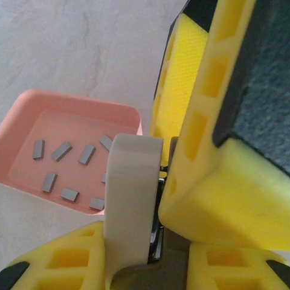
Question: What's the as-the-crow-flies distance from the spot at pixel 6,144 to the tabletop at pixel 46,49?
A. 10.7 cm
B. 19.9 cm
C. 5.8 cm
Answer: B

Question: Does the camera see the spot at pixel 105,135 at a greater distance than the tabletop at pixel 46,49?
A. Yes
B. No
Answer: B

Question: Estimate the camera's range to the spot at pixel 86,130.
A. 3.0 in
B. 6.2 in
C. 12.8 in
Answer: C

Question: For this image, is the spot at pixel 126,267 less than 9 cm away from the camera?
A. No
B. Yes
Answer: B

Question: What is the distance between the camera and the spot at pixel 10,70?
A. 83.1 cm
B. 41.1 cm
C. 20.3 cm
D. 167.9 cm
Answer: B

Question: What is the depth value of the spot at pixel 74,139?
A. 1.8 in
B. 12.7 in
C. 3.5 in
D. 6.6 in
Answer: B

